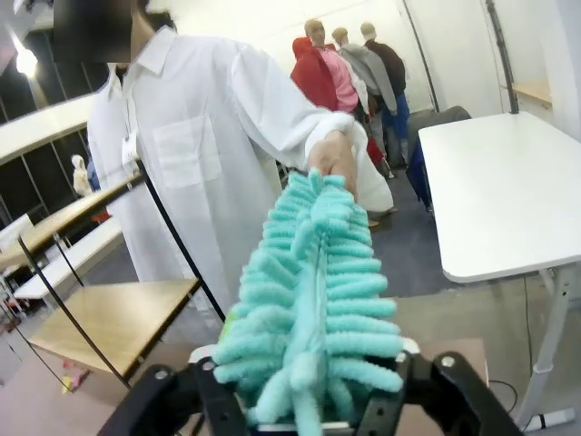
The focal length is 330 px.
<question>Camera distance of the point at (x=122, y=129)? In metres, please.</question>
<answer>0.60 metres</answer>
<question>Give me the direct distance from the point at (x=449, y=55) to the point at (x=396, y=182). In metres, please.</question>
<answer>1.50 metres</answer>
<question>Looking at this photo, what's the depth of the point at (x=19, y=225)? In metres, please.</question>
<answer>3.99 metres</answer>
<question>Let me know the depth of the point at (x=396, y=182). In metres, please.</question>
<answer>3.12 metres</answer>
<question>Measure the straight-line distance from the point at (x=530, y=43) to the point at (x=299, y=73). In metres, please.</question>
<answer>2.46 metres</answer>
